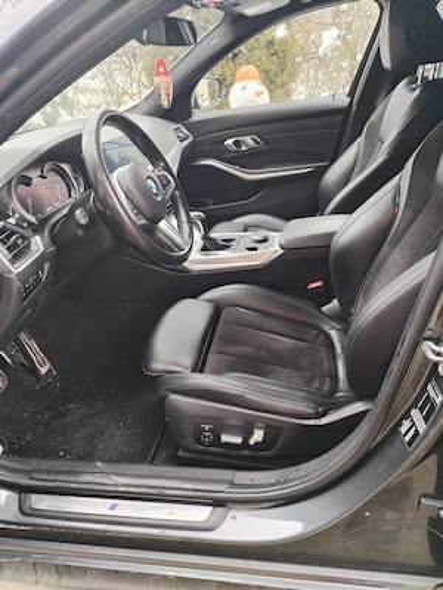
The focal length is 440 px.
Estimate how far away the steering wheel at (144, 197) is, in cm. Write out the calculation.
Opposite edges: (93, 114), (181, 264)
Physical size ≈ 39.0 cm
Apparent size = sqrt((181 - 93)^2 + (264 - 114)^2) = 174 px
Distance from the camera = focal length * physical size / apparent size = 440 * 39.0 / 174 = 98.6 cm
